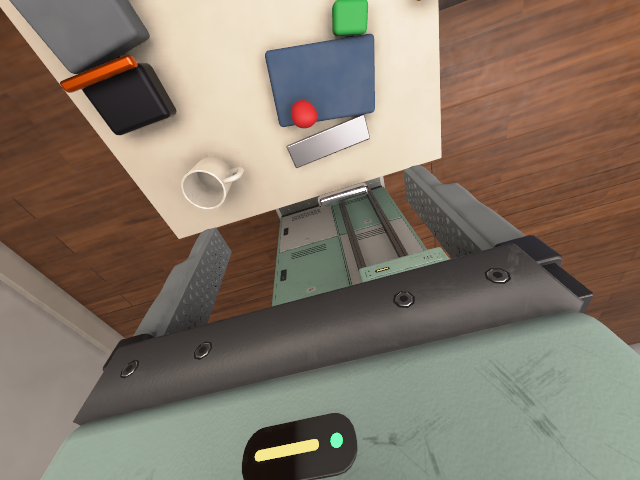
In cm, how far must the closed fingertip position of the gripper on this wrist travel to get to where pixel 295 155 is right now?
46.1

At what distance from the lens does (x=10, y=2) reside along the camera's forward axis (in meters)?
0.413

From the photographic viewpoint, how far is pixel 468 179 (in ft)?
4.968

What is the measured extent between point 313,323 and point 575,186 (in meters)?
2.234

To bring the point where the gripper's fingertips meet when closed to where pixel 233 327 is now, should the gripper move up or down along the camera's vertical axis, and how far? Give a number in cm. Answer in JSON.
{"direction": "down", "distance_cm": 3.8}

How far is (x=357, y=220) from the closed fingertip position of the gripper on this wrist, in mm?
976

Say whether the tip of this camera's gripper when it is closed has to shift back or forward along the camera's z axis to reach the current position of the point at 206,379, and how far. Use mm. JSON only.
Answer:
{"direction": "back", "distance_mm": 94}

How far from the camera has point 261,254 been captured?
1.712 m

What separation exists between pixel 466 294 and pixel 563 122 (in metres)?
1.924

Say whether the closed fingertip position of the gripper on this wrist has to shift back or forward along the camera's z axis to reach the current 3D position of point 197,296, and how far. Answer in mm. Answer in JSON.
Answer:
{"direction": "back", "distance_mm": 35}

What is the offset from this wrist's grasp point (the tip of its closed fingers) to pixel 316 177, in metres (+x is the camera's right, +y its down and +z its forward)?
(-0.003, -0.135, 0.468)

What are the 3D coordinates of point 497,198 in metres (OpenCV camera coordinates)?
(1.103, -0.258, 1.604)

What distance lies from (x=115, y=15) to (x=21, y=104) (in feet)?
4.201

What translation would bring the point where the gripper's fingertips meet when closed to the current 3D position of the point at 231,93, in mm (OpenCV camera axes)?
(-169, -273, 356)

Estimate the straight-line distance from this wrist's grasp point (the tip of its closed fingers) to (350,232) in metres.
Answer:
0.861

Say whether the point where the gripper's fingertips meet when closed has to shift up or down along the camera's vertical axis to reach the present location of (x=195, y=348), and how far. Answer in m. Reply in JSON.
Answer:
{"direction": "down", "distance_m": 0.043}

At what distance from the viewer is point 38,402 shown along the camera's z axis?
4.948 ft

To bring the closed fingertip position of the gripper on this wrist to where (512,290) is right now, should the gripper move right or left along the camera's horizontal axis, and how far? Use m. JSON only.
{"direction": "right", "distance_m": 0.045}

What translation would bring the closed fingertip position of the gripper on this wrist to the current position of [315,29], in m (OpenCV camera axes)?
(-0.003, -0.361, 0.310)

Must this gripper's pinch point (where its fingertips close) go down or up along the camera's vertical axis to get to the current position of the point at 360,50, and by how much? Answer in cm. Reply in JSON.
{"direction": "up", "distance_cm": 32.7}
